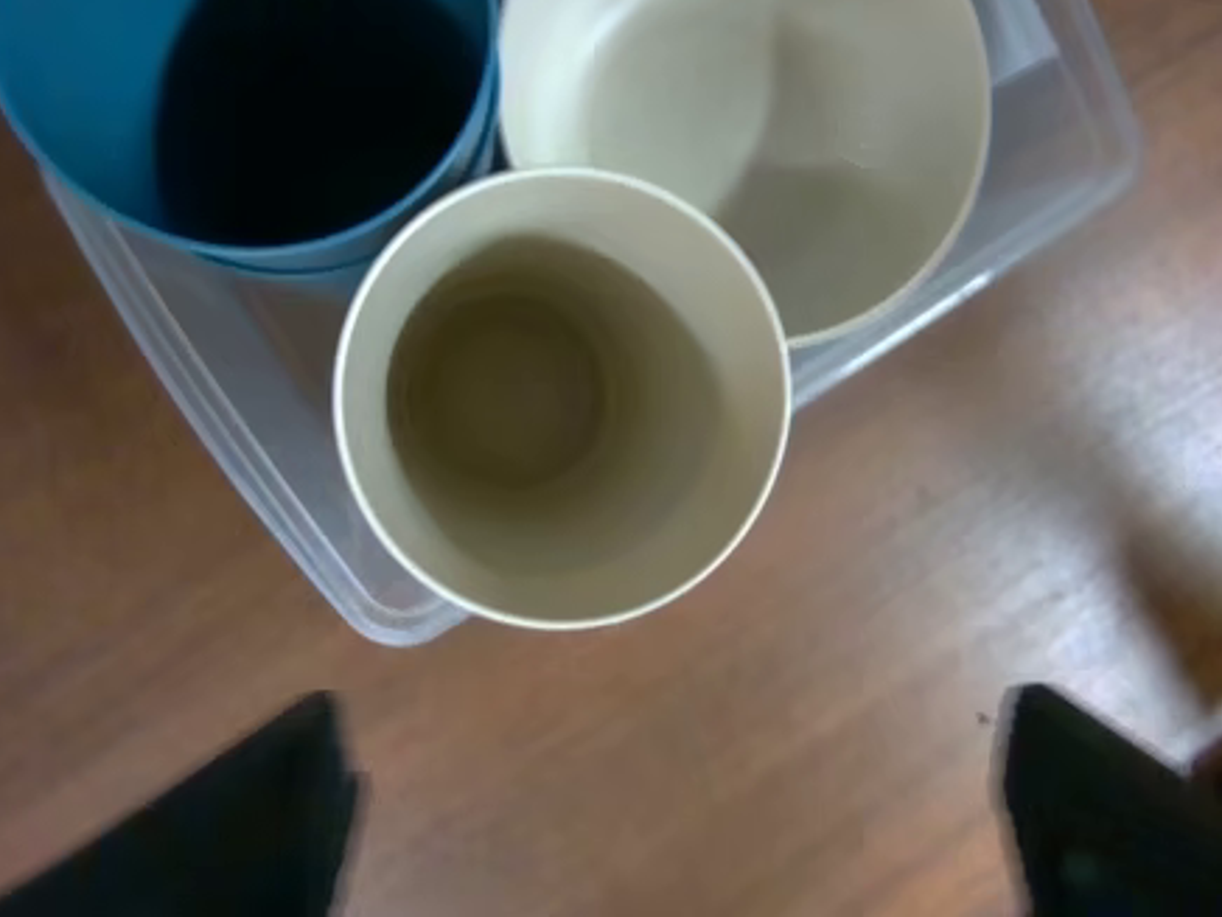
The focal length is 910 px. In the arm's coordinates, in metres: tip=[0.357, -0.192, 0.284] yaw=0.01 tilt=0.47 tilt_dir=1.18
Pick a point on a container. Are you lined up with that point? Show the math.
Container: at (231, 332)
Going straight down, the gripper lands at: (547, 477)
Offset right in the picture ≈ -0.123 m
Offset up in the picture ≈ 0.057 m
Picture right, in the arm's axes = (cos(yaw), sin(yaw)) = (cos(0.01), sin(0.01)) = (1.000, 0.010)
Picture up, in the arm's axes = (-sin(yaw), cos(yaw)) = (-0.010, 1.000)
Move = offset right · picture right + offset up · picture up = -0.123 · (1.000, 0.010) + 0.057 · (-0.010, 1.000) = (-0.124, 0.056) m
Target = tip + move = (0.357, -0.192) + (-0.124, 0.056) = (0.233, -0.136) m
Distance to move = √((-0.124)² + 0.056²) = 0.136 m
Lined up (within 0.02 m)? 0.136 ≥ 0.02, so no
